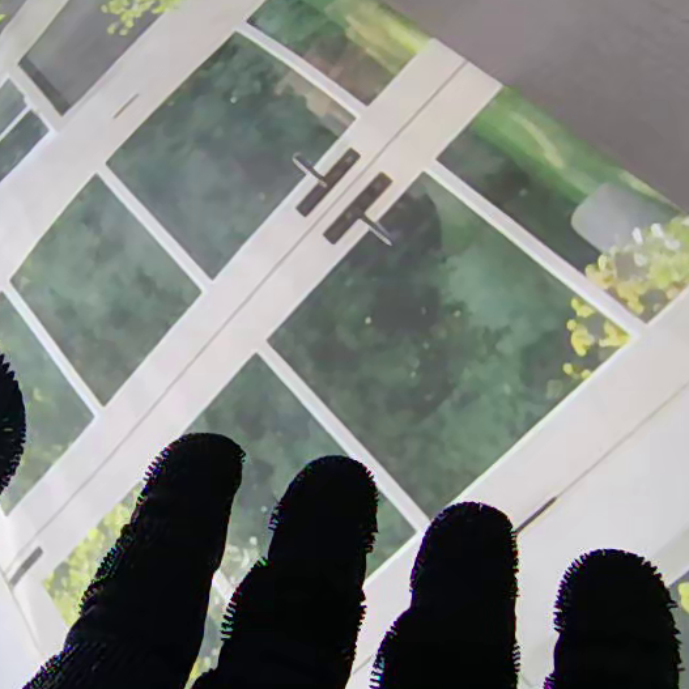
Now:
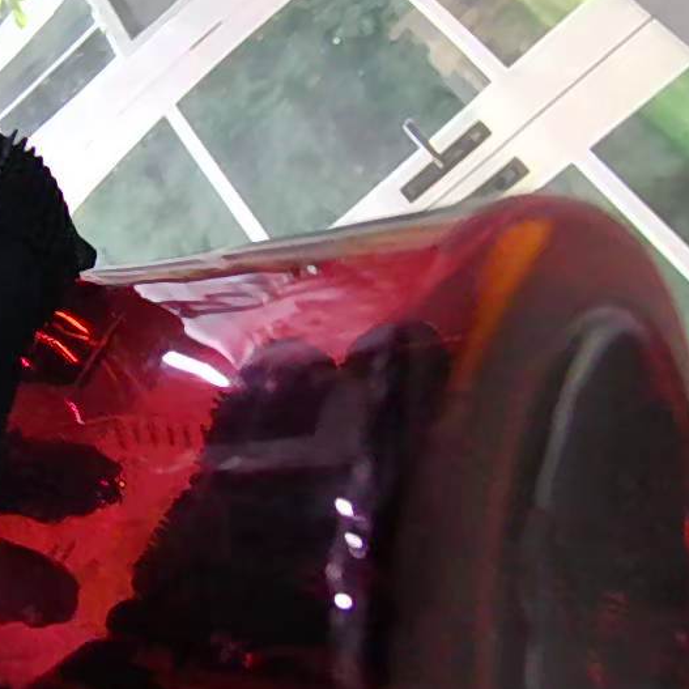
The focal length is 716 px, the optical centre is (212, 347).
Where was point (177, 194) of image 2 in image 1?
[112, 235]
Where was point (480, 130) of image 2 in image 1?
[352, 154]
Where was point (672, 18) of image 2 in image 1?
[481, 59]
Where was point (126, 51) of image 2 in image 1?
[57, 126]
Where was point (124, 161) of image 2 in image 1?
[64, 214]
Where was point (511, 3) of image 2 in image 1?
[365, 59]
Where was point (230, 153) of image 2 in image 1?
[155, 198]
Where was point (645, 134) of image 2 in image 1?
[474, 143]
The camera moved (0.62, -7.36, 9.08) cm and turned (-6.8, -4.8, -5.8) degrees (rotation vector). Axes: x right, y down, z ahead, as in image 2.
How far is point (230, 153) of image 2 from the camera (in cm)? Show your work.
Same point in image 1: (155, 198)
Lens distortion: small
With the camera's turn undone = (155, 198) rotated by (6.8, 4.8, 5.8) degrees = (234, 105)
Parallax in y = 105 − 153 = -48 px
Pixels from centre = 105 − 347 = -242 px
Depth = (focal length × move down − pixels from centre × move ahead) ÷ parallax = (716 × (-7.36) − (-242) × 9.08) ÷ (-48) = (-5269.76 − (-2197.36)) ÷ (-48) = -3072.4 ÷ (-48) = 64.0 cm
